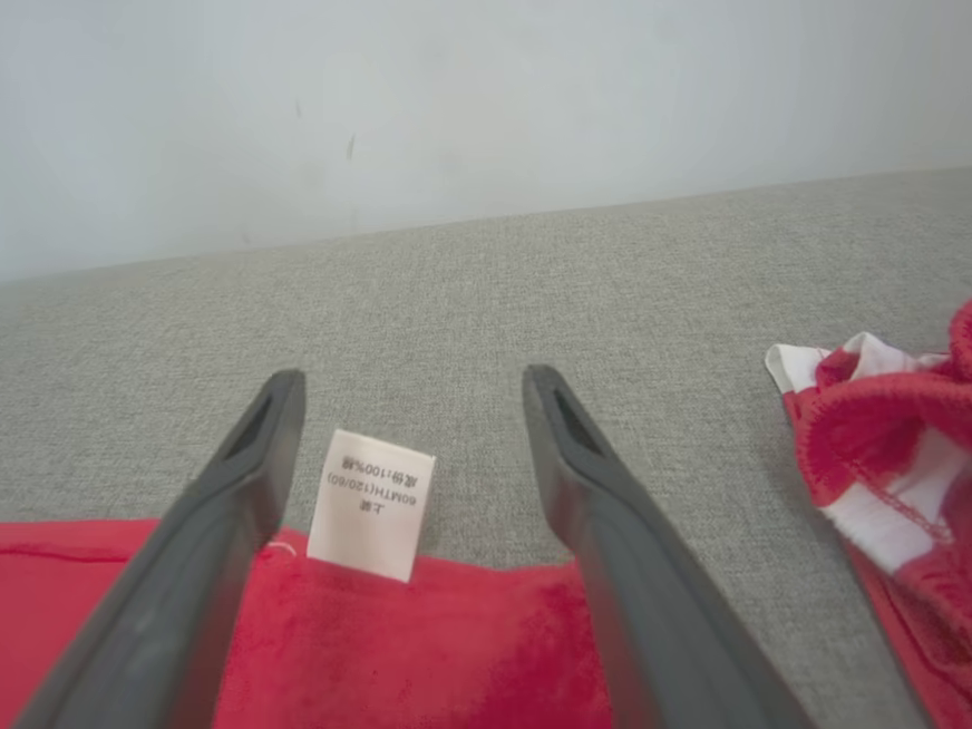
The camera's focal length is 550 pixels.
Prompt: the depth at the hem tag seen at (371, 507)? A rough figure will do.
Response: around 0.13 meters

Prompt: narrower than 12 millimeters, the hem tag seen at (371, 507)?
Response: no

